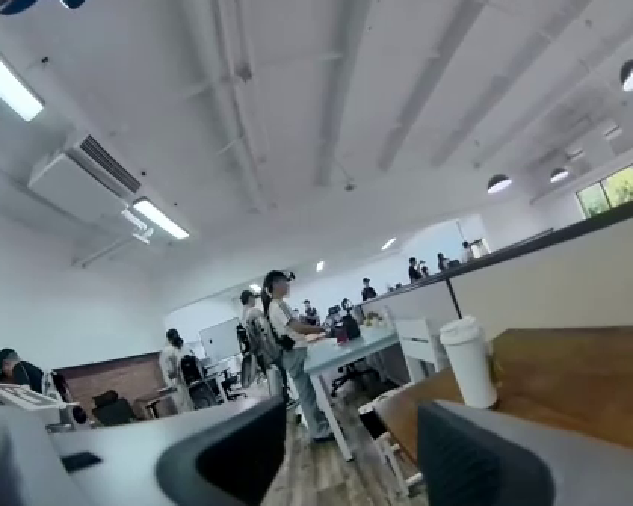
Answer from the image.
[request] Now determine: the bottle @ (472,360) or the point at (183,393), which is farther from the camera?
[reply] point at (183,393)
[request] distance camera the point at (479,157)
In meters, please. Leave out the unit.
[reply] 4.70
[request] How far away does the point at (532,274) sit from the point where this was shot? In meters, please. Leave out the unit.
[reply] 0.53
[request] For this image, determine the depth of the point at (189,355). In meters, please. Leave out the unit.
[reply] 2.87
[request] So how far away from us is the point at (228,333) in this picture? In meters, please. Leave out the unit.
[reply] 5.28
[request] What distance separates the point at (345,88) from the camera? In meters, please. Leave out the unit.
[reply] 2.63
[request] What depth does the camera see the point at (337,156) at? In meters, please. Leave out the unit.
[reply] 4.05
[request] How far off is the point at (479,157) from the bottle @ (472,360)? In meters, please. Leave out the unit.
[reply] 6.30
